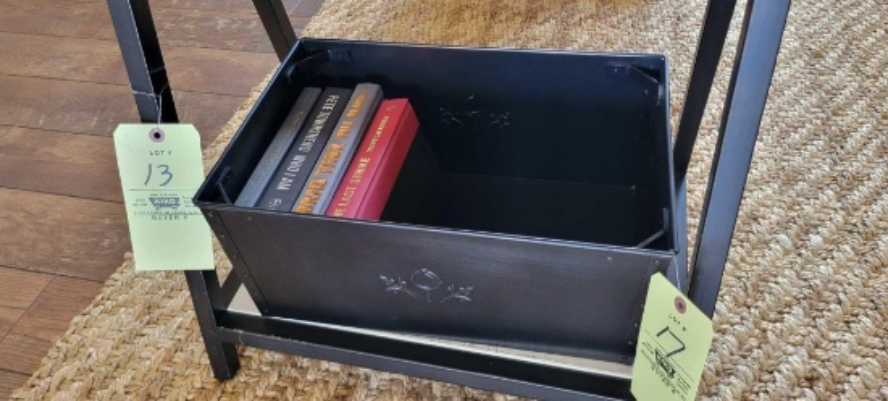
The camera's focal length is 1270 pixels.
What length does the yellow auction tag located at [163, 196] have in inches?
4.8 inches

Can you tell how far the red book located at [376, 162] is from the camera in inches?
44.7 inches

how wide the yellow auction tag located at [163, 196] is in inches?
2.6 inches

